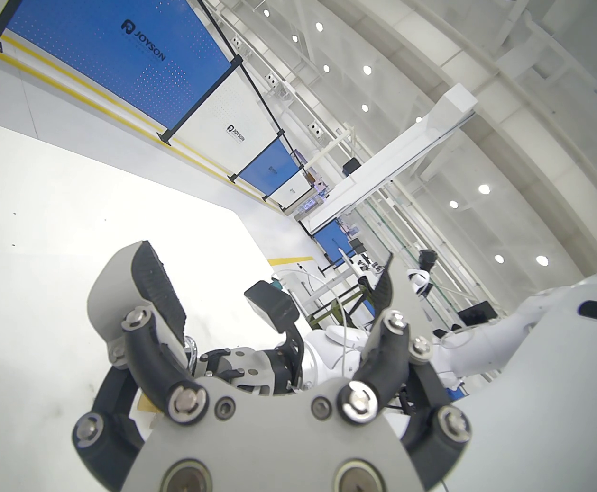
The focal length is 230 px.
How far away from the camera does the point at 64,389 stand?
17.8cm

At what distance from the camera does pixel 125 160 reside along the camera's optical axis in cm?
162.2

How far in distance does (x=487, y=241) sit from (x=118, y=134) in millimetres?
9017

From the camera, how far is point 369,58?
6642mm

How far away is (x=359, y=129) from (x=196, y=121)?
627.7cm

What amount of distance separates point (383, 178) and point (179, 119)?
5865 millimetres

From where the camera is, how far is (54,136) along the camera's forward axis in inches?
45.01

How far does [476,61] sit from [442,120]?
1884 mm

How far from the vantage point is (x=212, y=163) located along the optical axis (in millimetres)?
3322

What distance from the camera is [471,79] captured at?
5819mm

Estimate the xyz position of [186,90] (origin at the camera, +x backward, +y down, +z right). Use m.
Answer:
(-2.128, -1.552, -1.109)

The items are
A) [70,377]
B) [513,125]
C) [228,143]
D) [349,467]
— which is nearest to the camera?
[349,467]

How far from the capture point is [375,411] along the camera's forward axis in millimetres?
64

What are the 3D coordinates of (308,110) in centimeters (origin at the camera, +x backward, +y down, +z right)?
(-706.0, -423.4, 32.8)

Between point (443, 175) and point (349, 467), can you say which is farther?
point (443, 175)

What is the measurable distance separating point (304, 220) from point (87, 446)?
662.2 centimetres

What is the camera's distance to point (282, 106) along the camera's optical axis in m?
6.967

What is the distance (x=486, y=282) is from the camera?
22.286ft

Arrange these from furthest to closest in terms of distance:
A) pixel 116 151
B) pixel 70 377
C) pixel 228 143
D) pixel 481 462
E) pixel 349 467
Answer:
pixel 228 143 → pixel 116 151 → pixel 481 462 → pixel 70 377 → pixel 349 467

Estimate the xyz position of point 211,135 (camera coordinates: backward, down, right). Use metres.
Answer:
(-2.882, -1.450, -1.140)

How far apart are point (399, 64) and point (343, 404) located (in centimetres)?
870.3

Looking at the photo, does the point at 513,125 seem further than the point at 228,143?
Yes

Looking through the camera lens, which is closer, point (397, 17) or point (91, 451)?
point (91, 451)
